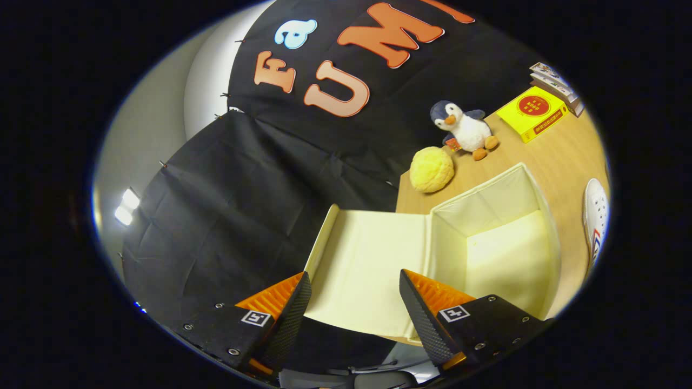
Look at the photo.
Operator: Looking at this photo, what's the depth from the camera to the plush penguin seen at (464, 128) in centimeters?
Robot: 39.7 cm
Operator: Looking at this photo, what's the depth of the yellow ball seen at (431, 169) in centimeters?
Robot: 48.5 cm
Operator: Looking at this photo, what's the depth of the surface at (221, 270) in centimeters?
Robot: 56.9 cm
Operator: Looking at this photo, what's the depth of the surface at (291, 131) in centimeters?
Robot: 94.6 cm
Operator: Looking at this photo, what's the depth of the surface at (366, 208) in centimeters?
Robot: 102.4 cm
